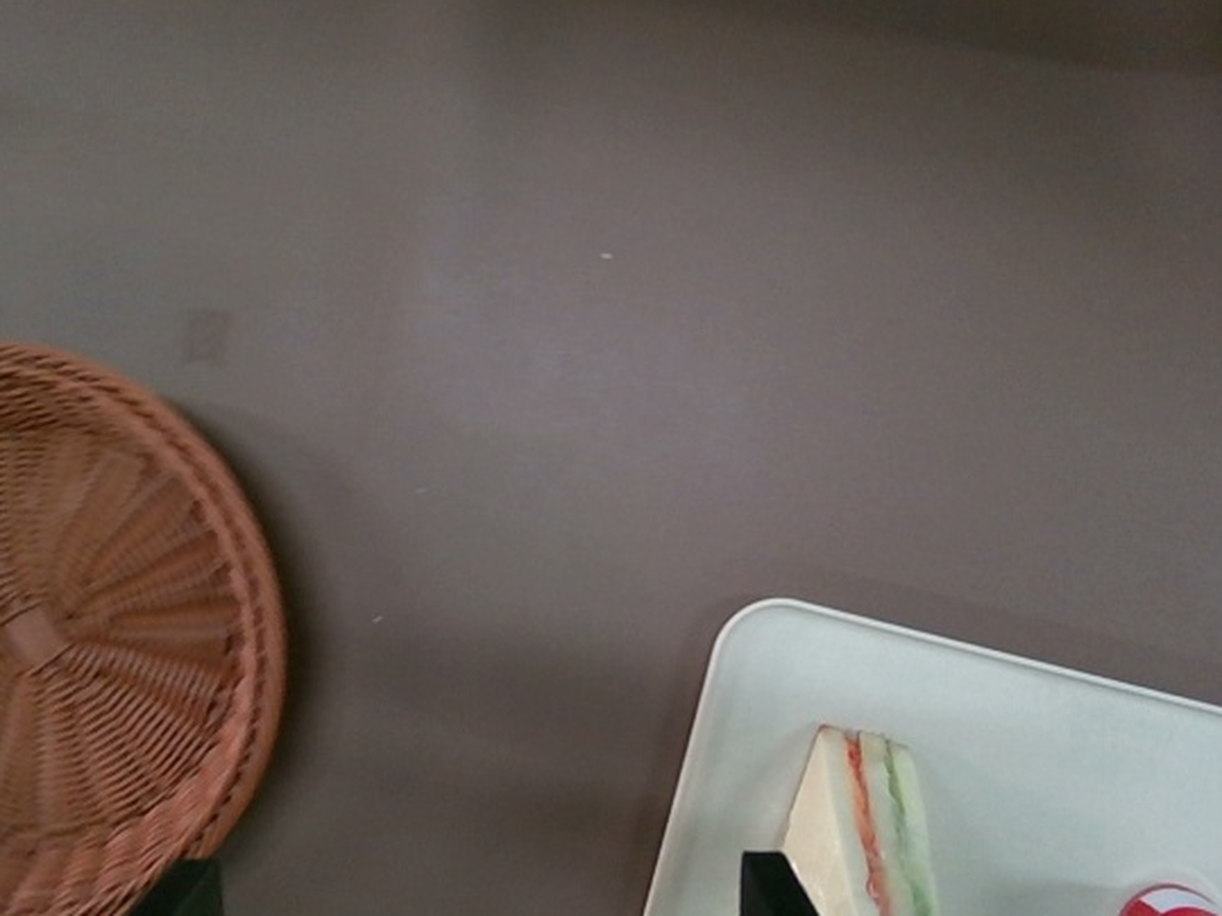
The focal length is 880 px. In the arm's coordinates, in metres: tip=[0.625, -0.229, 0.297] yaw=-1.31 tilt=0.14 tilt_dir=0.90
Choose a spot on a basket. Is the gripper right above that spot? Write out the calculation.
Basket: pixel (26, 635)
Going straight down, the gripper lands at: (564, 617)
Error right in the image ≈ -0.288 m
Error up in the image ≈ -0.008 m
Image right, in the arm's axes = (cos(yaw), sin(yaw)) = (cos(-1.31), sin(-1.31)) = (0.258, -0.966)
Image up, in the arm's axes = (-sin(yaw), cos(yaw)) = (0.966, 0.258)
Move = error right × image right + error up × image up = -0.288 × (0.258, -0.966) + (-0.008) × (0.966, 0.258) = (-0.082, 0.276) m
Target = tip + move = (0.625, -0.229) + (-0.082, 0.276) = (0.543, 0.047) m
Distance to move = √((-0.082)² + 0.276²) = 0.288 m
Lined up (within 0.02 m)? 0.288 ≥ 0.02, so no
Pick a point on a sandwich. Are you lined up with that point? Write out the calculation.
Sandwich: pixel (867, 864)
Going straight down, the gripper lands at: (564, 617)
Error right in the image ≈ 0.136 m
Error up in the image ≈ -0.103 m
Image right, in the arm's axes = (cos(yaw), sin(yaw)) = (cos(-1.31), sin(-1.31)) = (0.258, -0.966)
Image up, in the arm's axes = (-sin(yaw), cos(yaw)) = (0.966, 0.258)
Move = error right × image right + error up × image up = 0.136 × (0.258, -0.966) + (-0.103) × (0.966, 0.258) = (-0.064, -0.158) m
Target = tip + move = (0.625, -0.229) + (-0.064, -0.158) = (0.561, -0.387) m
Distance to move = √((-0.064)² + (-0.158)²) = 0.170 m
Lined up (within 0.02 m)? 0.170 ≥ 0.02, so no
